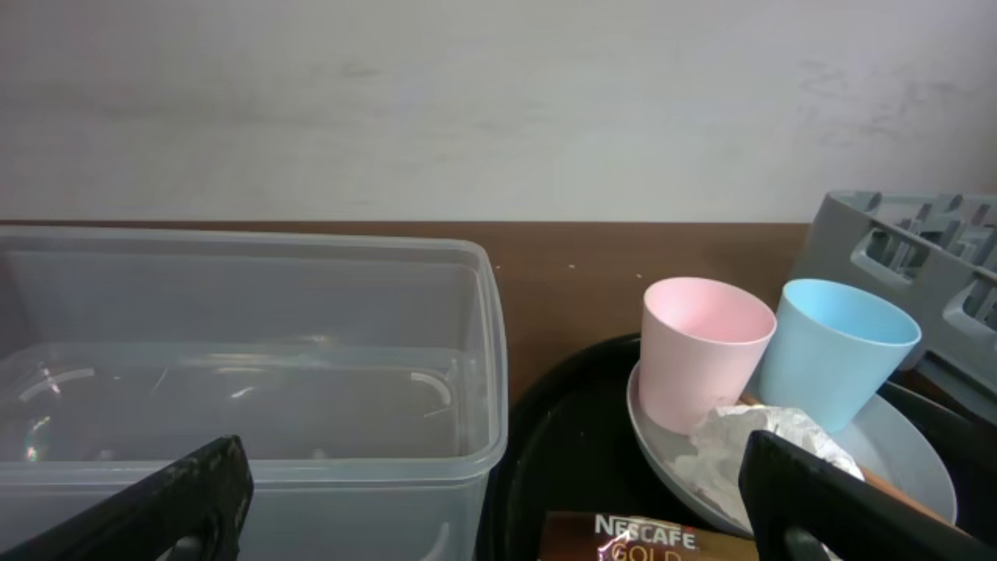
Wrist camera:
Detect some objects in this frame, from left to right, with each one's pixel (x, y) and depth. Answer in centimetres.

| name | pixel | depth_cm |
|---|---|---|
| clear plastic container | [362, 381] | 35.8 |
| black round tray | [574, 446] | 32.2 |
| pink plastic cup | [703, 340] | 28.7 |
| crumpled white tissue | [720, 441] | 28.7 |
| light blue plastic cup | [832, 345] | 30.3 |
| gray plate | [880, 440] | 33.2 |
| gray plastic basket | [933, 257] | 40.2 |

